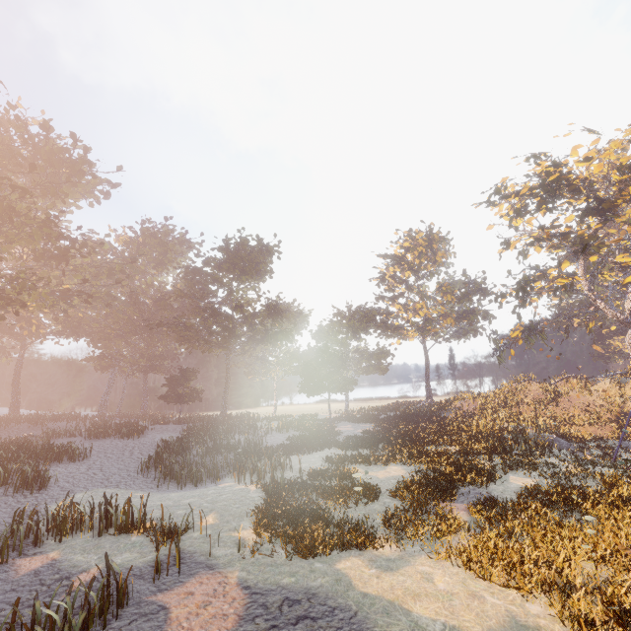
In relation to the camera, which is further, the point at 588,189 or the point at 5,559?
the point at 588,189

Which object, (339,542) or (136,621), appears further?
(339,542)

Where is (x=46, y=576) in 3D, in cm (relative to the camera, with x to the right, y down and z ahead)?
(-761, 739, 894)

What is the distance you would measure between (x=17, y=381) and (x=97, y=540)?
55545mm

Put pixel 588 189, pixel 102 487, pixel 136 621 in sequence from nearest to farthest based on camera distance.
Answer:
pixel 136 621 → pixel 102 487 → pixel 588 189

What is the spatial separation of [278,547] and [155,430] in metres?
35.3

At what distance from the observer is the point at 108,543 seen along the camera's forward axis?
10.7 meters

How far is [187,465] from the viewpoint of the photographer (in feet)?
68.9

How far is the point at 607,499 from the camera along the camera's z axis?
11906 mm

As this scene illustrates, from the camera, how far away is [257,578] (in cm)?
840

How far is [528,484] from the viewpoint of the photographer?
47.2 ft

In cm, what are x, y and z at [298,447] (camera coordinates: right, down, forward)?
(-127, 971, 2328)

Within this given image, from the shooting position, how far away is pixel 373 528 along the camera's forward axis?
10.9m

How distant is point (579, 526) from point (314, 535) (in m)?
8.36

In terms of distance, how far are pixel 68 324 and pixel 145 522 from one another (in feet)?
158

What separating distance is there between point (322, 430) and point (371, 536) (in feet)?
68.7

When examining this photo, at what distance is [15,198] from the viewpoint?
25984mm

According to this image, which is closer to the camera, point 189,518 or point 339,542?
point 339,542

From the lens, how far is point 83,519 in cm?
1174

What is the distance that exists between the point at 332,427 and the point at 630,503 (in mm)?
22438

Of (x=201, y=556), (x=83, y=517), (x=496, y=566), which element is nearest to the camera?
(x=496, y=566)

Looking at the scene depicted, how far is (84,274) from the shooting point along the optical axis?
1555 inches

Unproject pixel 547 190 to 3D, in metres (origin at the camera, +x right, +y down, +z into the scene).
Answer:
(20.61, -11.07, 28.00)
